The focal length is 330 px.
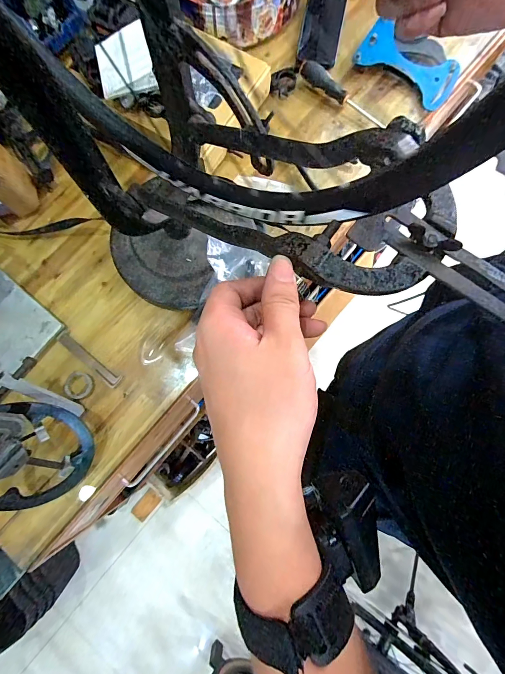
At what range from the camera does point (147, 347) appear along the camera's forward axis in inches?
22.51

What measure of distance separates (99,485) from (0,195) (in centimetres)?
51.4

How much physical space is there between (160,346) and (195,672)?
129.6 centimetres

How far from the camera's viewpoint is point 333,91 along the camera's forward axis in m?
0.65

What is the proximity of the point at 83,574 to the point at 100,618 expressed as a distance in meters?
0.17

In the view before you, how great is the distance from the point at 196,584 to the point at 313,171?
1.44 meters

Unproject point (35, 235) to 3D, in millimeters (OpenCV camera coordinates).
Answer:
(-402, -187, 620)

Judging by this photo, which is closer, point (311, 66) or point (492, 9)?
point (492, 9)

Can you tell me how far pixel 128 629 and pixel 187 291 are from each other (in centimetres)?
134.4

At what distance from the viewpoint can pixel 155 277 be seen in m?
0.55

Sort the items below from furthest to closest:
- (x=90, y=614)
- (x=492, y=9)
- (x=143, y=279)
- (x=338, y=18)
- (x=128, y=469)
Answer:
(x=90, y=614)
(x=338, y=18)
(x=128, y=469)
(x=143, y=279)
(x=492, y=9)

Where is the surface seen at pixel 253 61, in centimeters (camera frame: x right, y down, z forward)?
(0.1, -49.2, 60.7)

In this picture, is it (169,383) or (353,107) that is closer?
(169,383)

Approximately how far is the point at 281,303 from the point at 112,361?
1.510 ft

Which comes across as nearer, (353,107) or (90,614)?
(353,107)

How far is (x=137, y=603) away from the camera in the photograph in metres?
1.22

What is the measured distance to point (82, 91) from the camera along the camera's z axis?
0.36 m

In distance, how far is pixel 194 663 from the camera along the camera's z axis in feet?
3.79

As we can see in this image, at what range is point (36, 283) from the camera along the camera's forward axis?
1.977 ft

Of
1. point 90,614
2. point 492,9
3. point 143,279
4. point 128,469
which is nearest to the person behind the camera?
point 492,9

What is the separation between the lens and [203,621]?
1213 millimetres

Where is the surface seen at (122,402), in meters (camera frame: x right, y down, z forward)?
(-0.220, 0.110, 0.558)

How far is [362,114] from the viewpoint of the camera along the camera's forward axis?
64.6 centimetres
